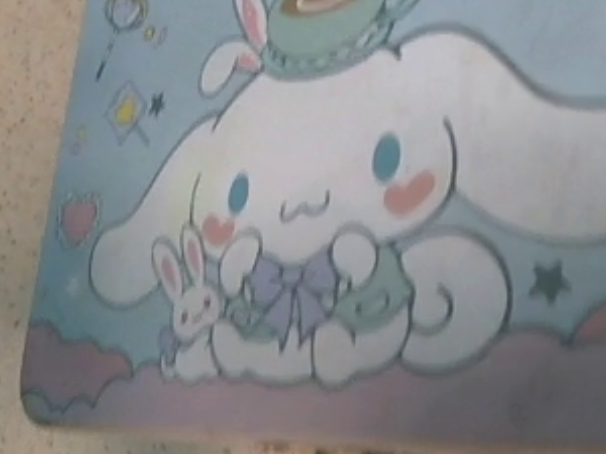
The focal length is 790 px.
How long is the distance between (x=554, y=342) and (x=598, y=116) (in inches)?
1.20

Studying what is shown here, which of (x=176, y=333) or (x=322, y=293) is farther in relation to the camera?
(x=176, y=333)

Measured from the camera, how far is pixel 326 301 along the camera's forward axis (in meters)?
0.129

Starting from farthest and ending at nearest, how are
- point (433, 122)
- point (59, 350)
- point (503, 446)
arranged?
1. point (59, 350)
2. point (433, 122)
3. point (503, 446)

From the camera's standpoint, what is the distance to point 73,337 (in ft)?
0.583

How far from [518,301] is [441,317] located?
0.47 inches

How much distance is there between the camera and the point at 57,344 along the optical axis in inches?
7.15

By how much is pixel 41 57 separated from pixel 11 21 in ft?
0.202

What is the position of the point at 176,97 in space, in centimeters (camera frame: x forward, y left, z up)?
(17.6, 2.7, 2.8)

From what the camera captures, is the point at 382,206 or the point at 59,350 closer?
the point at 382,206

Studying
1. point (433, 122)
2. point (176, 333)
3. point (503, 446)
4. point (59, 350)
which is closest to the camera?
point (503, 446)

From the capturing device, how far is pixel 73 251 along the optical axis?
0.617 ft

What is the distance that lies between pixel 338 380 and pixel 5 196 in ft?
1.046

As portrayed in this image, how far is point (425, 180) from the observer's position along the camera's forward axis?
0.401ft

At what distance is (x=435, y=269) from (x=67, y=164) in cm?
11.8

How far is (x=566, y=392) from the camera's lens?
0.097 meters

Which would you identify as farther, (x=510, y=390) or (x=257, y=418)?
(x=257, y=418)

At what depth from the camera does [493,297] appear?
0.108 metres

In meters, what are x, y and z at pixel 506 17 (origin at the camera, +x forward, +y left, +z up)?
(0.121, -0.030, 0.031)

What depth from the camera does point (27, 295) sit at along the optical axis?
35.3cm

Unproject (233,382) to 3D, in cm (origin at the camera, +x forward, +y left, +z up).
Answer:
(13.8, 1.2, -2.8)

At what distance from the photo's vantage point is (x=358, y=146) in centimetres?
13.4

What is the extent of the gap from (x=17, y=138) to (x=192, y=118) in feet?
0.884
